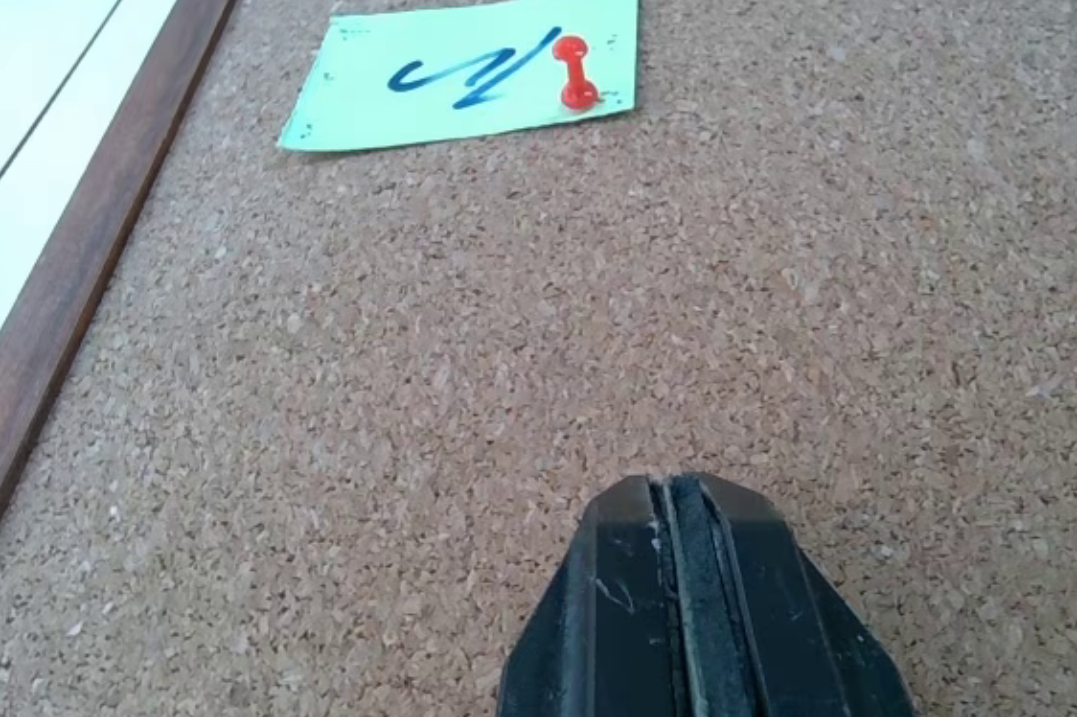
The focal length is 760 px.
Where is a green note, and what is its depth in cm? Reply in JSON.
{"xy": [449, 73], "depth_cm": 17.2}
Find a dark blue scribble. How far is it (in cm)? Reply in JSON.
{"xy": [499, 56], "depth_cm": 17.2}
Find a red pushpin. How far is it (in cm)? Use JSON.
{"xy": [581, 94], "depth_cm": 15.9}
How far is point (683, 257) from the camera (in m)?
0.132
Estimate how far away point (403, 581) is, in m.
0.109
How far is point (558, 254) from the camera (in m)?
0.137
